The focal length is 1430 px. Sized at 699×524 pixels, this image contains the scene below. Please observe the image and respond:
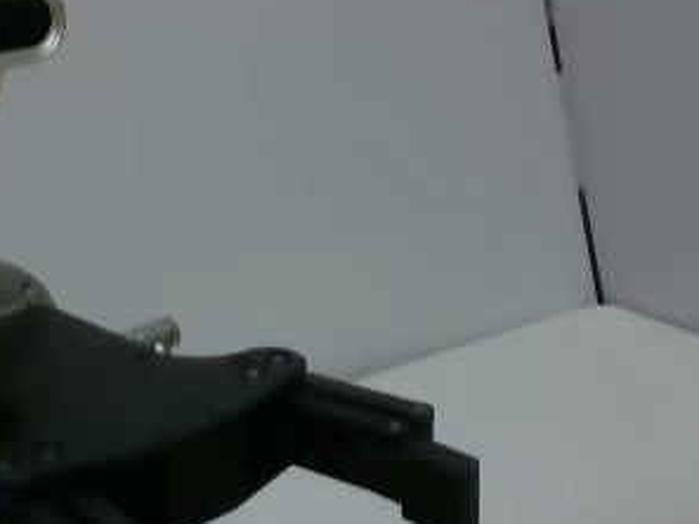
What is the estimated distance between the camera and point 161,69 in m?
0.819

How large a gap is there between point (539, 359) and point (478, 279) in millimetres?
77

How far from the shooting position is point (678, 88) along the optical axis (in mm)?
798

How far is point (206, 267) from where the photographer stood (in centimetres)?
85.3

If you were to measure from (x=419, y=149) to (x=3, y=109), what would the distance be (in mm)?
253

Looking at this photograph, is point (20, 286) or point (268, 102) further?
point (268, 102)

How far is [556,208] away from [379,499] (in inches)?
11.09

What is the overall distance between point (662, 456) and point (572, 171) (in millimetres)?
268

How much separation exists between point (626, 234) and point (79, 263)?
335mm

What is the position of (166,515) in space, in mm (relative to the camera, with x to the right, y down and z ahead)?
(-39, 54, 299)

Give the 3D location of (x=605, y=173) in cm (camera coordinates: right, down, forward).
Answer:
(15.7, -5.4, 89.6)

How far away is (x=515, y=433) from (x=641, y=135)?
19.8 cm

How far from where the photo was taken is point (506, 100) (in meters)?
0.897

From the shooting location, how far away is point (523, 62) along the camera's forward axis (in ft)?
2.941

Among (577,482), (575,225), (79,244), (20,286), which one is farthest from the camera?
(575,225)

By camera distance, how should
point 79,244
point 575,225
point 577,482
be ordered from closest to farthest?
point 577,482
point 79,244
point 575,225

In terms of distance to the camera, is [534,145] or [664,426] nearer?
[664,426]

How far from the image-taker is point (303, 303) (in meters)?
0.879

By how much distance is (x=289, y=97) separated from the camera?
848 millimetres

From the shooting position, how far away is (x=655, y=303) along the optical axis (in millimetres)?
889

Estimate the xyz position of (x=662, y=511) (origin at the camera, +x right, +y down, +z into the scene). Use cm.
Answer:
(13.9, 11.1, 64.7)

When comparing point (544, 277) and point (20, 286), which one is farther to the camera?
point (544, 277)

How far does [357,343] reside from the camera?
897 mm
